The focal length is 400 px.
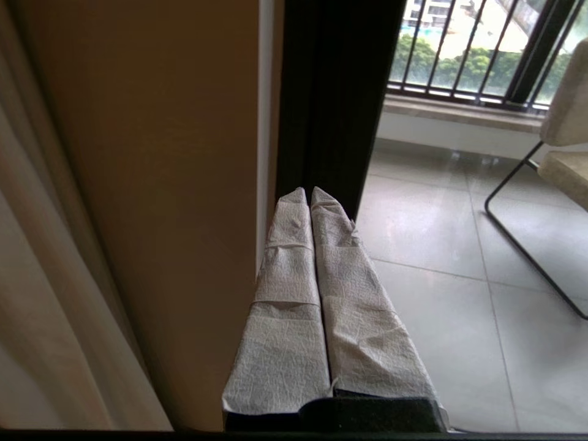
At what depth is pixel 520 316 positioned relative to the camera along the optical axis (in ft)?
4.69

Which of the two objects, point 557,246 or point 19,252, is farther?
point 557,246

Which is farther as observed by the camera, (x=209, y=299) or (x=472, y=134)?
(x=472, y=134)

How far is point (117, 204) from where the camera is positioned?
1.590 feet

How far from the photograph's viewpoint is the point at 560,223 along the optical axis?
1.79m

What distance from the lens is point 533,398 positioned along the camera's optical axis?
1.22m

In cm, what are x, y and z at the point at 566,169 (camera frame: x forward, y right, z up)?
(147.2, 98.1, 18.3)

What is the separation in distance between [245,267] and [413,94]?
71.08 inches

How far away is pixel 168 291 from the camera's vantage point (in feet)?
1.98

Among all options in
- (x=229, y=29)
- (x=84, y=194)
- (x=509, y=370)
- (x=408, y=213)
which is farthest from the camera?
(x=408, y=213)

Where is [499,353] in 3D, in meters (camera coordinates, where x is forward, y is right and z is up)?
(1.320, 0.673, -0.437)

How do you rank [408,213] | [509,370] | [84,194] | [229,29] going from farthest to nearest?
[408,213], [509,370], [84,194], [229,29]

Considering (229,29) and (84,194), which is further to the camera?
(84,194)

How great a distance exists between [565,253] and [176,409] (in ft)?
5.26

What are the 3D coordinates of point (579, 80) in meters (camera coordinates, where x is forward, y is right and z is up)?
(1.421, 0.985, 0.484)

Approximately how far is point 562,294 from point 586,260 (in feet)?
0.82

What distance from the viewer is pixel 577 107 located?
1.48 metres

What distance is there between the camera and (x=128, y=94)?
38.0cm

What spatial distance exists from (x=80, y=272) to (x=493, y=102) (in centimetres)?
210.2

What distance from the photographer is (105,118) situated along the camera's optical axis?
402mm

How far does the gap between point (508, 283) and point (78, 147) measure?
1.56 meters

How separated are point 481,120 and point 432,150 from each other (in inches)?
10.40

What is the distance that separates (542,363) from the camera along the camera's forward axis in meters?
1.31
